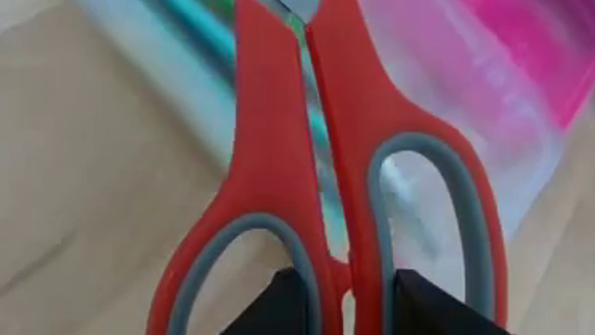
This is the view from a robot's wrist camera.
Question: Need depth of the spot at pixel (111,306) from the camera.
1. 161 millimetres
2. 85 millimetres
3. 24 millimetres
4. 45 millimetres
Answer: 1. 161 millimetres

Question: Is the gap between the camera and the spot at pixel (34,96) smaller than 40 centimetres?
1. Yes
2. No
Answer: 1. Yes

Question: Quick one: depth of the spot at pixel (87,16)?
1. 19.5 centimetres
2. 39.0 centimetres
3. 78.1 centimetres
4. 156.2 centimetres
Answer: 1. 19.5 centimetres

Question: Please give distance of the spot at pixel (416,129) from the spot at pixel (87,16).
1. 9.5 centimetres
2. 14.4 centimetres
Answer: 2. 14.4 centimetres

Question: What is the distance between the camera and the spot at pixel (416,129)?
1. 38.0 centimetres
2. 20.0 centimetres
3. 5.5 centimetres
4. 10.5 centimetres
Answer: 4. 10.5 centimetres

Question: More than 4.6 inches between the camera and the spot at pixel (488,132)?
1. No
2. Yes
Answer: 2. Yes

